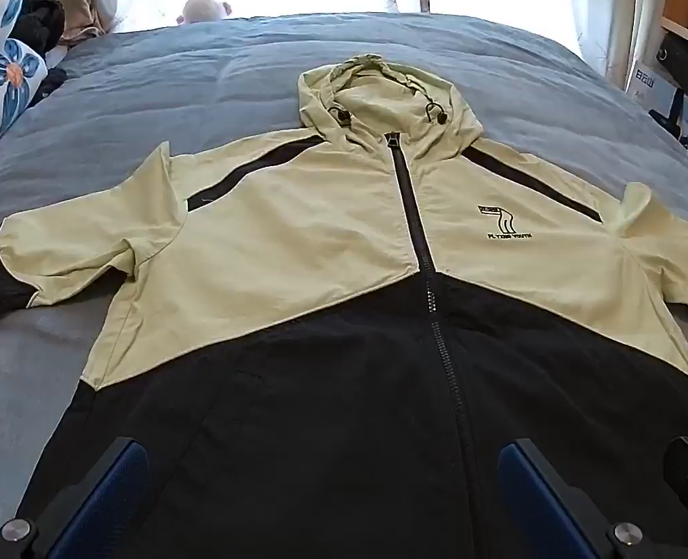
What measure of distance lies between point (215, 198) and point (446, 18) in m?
1.048

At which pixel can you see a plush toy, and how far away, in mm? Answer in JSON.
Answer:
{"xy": [205, 7], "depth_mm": 1125}

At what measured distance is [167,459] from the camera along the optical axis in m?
0.228

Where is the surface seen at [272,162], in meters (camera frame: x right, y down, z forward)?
(-0.085, -0.144, 0.494)

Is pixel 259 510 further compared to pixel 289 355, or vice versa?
pixel 289 355

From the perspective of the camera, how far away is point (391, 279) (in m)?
0.358

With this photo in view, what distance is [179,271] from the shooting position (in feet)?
1.153

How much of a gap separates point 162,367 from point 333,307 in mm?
142

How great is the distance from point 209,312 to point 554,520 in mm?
300

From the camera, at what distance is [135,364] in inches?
11.21

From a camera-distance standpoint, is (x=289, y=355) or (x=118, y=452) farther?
(x=289, y=355)

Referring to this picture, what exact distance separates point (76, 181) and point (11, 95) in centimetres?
46.0

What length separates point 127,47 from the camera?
951mm

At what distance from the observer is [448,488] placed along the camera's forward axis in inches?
8.66

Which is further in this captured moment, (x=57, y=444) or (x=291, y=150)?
(x=291, y=150)

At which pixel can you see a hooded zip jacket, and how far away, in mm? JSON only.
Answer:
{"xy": [320, 243], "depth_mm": 388}

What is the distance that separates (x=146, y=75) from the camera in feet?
2.430

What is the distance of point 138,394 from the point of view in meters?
0.265

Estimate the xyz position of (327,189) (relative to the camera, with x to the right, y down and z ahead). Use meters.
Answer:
(-0.018, -0.100, 0.455)
